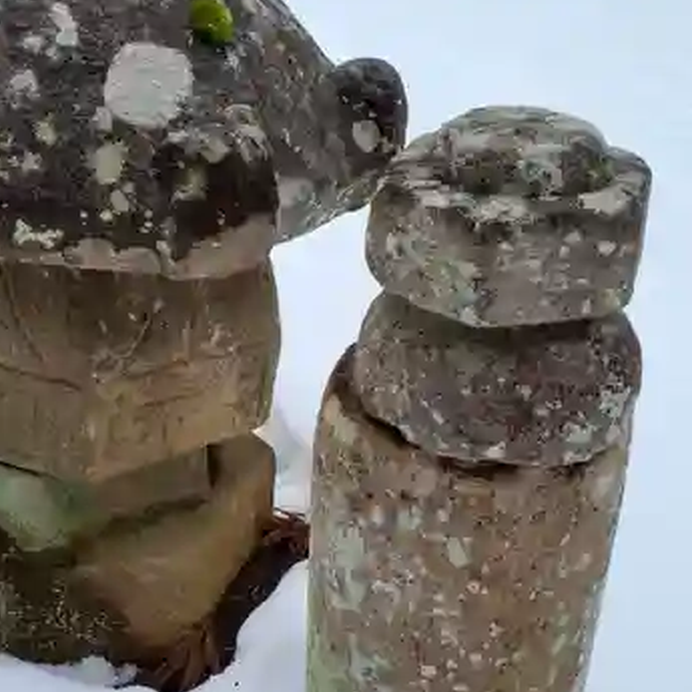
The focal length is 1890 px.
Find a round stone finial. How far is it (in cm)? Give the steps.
Location: (510, 219)
Opposite edges: (368, 229), (646, 211)
Size in the image = √((646 - 368)² + (229 - 211)²) = 279 px
Real size ≈ 21.3 cm
Depth = focal length · real size / size in the image = 1890 · 21.3 / 279 = 144.3 cm
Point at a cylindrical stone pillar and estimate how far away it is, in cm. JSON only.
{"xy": [470, 506], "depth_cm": 150.8}
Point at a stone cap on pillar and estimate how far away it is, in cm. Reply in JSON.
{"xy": [93, 75], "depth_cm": 172.7}
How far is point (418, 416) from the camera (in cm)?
149.2
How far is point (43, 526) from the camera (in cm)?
197.2
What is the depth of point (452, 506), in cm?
151.3
